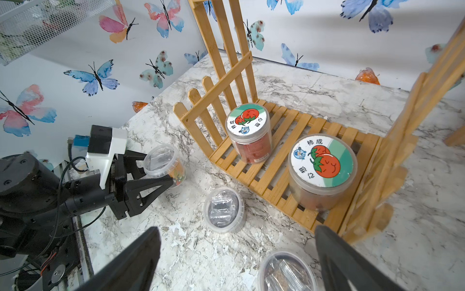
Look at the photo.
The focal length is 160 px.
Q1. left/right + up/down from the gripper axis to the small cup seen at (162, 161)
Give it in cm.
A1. 14.0 centimeters to the left, 8.0 centimeters down

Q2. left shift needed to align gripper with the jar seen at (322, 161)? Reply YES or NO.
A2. NO

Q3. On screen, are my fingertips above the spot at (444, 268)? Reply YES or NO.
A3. YES

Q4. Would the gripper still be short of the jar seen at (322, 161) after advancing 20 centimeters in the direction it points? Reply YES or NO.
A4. NO

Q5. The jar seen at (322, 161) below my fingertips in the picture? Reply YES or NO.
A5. NO

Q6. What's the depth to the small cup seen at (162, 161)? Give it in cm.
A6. 31.5 centimeters

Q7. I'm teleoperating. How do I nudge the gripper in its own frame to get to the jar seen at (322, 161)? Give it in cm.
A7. 11.8 centimeters to the right, 2.9 centimeters down, 12.5 centimeters forward

